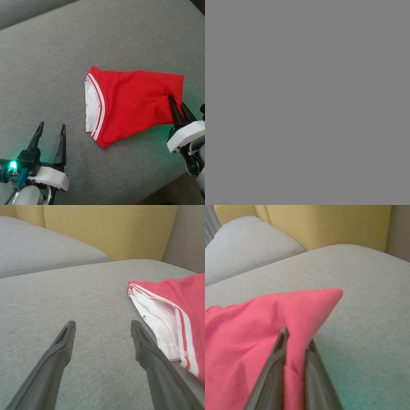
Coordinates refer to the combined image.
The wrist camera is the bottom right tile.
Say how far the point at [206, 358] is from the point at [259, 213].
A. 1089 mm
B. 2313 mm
B.
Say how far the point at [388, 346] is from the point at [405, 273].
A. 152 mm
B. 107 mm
A.
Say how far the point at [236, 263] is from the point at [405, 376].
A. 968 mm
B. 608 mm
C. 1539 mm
B.
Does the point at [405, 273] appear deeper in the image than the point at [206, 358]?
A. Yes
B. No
A.
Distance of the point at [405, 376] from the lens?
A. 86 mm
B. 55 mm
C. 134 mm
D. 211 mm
C.
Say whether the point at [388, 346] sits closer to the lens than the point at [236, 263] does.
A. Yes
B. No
A.
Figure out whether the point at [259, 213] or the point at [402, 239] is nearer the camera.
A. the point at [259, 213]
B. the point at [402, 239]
B.
